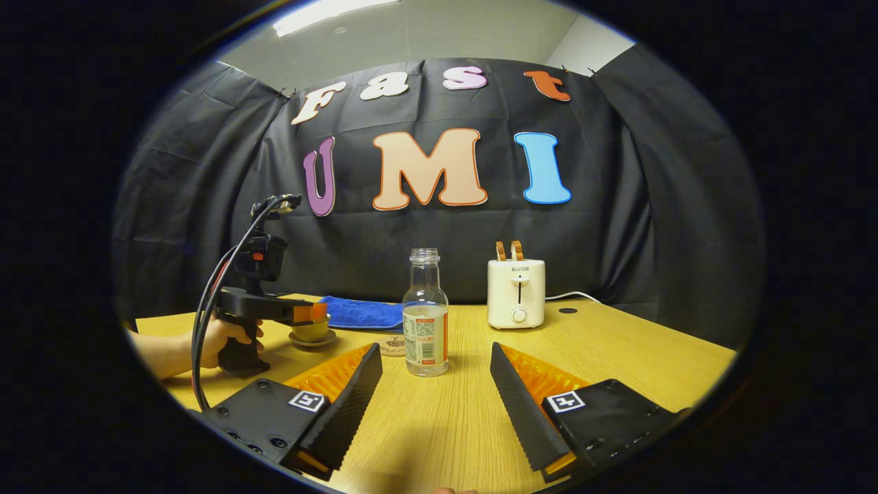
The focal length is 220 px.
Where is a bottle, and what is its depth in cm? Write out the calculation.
Position in the image: (425, 300)
Endpoints: (402, 312), (446, 312)
Span in the image = 446 - 402 = 44 px
Actual span ~ 5.8 cm
Distance from the camera = focal length * actual span / span in the image = 220 * 5.8 / 44 = 29.0 cm
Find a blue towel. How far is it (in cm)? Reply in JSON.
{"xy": [358, 314], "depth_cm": 49.4}
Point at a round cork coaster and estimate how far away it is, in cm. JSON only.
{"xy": [392, 344], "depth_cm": 38.9}
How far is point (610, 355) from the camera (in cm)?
24.7
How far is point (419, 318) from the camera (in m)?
0.268
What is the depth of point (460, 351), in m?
0.363
